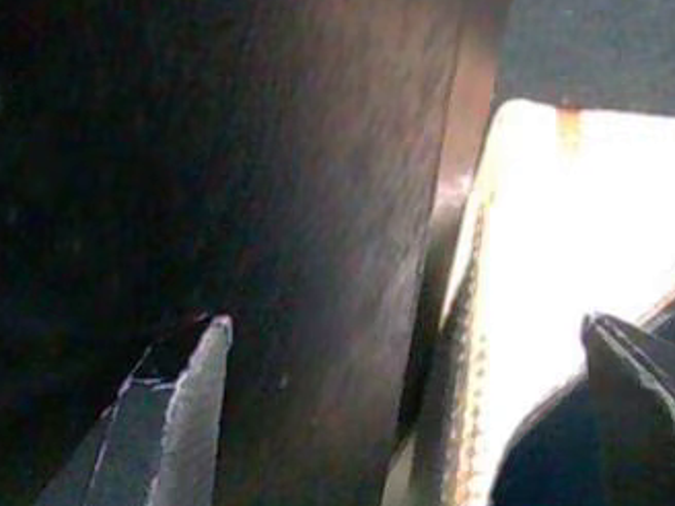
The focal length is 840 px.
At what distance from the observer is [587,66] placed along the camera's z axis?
2.658 ft

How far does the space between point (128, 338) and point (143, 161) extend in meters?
0.025

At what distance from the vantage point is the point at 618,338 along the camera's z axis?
0.347 ft

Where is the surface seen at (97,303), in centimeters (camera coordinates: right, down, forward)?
(-2.9, 0.6, 9.9)

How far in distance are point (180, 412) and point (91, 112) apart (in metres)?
0.033

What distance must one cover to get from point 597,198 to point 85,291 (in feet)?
1.425

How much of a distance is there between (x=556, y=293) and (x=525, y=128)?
0.124 metres

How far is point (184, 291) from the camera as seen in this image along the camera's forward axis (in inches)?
4.66

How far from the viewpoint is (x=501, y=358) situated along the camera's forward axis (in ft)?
1.388

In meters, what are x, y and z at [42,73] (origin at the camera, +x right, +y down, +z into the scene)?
(-0.028, -0.017, 0.078)

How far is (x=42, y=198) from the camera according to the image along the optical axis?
0.084 metres

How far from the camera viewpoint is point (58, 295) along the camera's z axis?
0.301 ft

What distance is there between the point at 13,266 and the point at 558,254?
411 millimetres

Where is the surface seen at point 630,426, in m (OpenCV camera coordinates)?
(0.033, 0.020, 0.096)

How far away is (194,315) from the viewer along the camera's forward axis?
124mm

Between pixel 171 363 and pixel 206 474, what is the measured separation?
0.045ft

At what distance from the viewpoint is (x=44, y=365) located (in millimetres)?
94

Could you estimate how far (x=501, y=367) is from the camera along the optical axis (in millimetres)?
420
